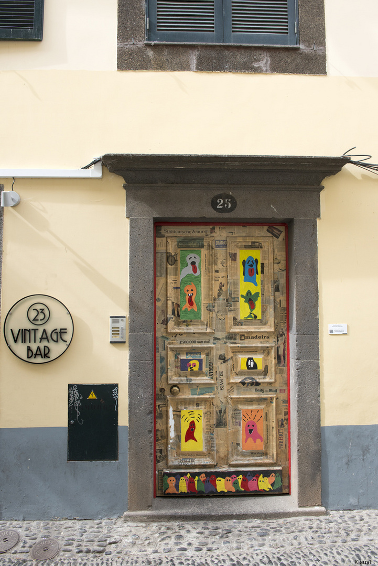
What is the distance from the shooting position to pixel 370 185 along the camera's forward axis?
3559 mm

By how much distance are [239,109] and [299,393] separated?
2824 millimetres

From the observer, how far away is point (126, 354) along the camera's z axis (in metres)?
3.39

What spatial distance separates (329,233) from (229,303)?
1.20 m

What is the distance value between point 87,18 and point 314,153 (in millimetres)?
2574

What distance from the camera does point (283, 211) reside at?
3.49m

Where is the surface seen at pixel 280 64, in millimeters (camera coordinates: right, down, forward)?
(909, -2170, 3539)

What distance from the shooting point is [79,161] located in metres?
3.45

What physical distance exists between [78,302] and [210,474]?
213cm

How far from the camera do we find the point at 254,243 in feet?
12.1

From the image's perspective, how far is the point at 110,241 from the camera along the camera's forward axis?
343 centimetres

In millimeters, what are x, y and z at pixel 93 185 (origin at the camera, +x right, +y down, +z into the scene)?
(-924, -937, 3439)

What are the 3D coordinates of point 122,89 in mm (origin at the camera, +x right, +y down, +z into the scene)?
(-643, -1884, 3473)

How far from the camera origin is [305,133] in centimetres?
354

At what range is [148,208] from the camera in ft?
11.2

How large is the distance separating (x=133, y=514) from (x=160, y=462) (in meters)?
0.50

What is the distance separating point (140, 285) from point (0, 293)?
52.9 inches

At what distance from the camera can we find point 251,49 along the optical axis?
139 inches
